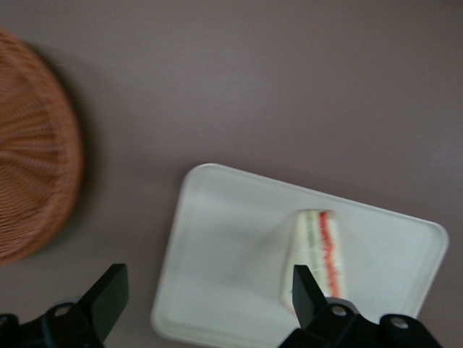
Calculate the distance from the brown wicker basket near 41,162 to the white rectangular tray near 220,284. That's roughly 286 millimeters.
